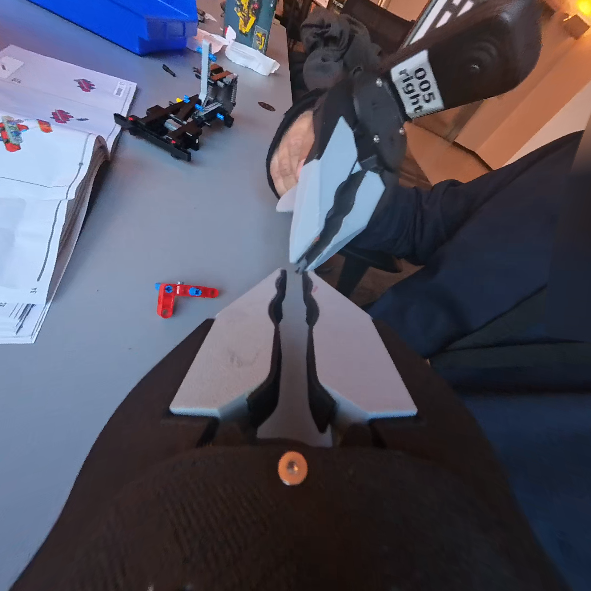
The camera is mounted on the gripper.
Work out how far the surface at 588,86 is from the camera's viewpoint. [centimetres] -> 212.3 cm
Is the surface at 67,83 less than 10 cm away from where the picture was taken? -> No
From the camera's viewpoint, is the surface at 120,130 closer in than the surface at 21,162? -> No
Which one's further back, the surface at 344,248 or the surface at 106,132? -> The surface at 344,248
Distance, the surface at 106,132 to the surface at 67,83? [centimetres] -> 10.9 cm
